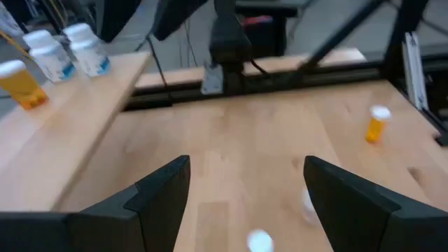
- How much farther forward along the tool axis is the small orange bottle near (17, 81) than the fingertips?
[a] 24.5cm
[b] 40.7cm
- a
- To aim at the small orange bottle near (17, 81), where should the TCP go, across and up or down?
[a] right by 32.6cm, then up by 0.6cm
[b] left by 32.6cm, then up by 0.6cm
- b
